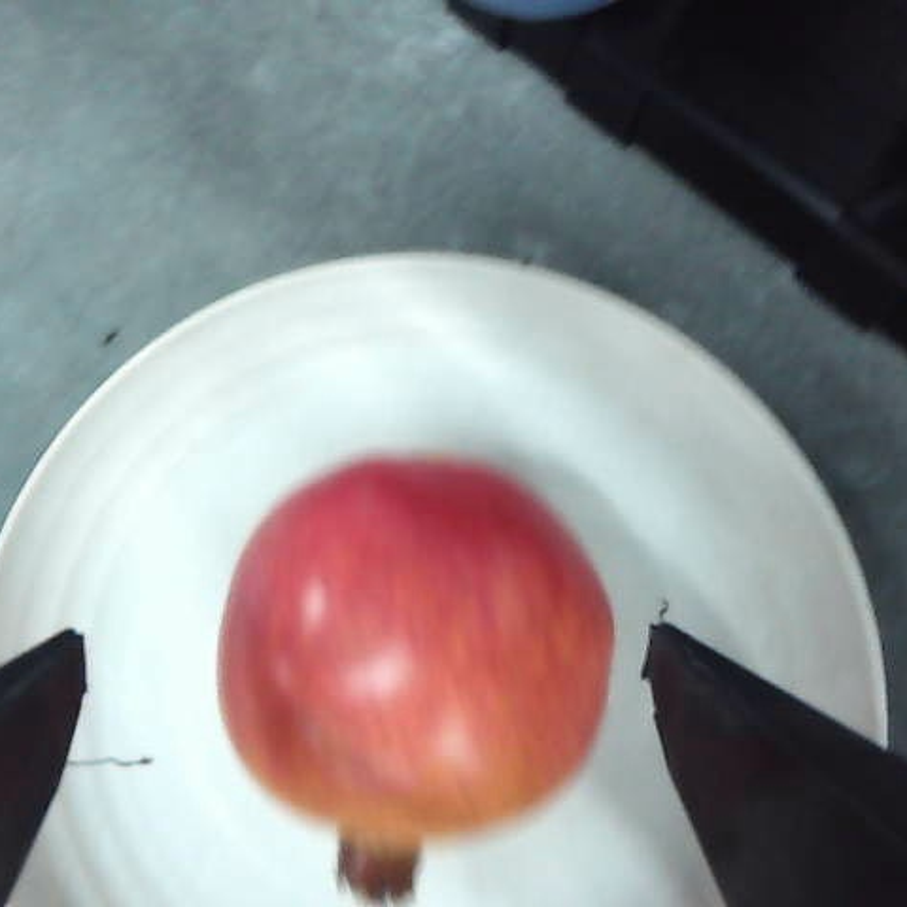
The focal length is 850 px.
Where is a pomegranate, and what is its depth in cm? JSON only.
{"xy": [410, 641], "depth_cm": 14.4}
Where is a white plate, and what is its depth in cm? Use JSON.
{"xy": [125, 513], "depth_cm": 21.9}
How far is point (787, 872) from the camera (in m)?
0.091
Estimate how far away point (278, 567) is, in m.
0.158
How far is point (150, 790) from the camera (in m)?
0.204
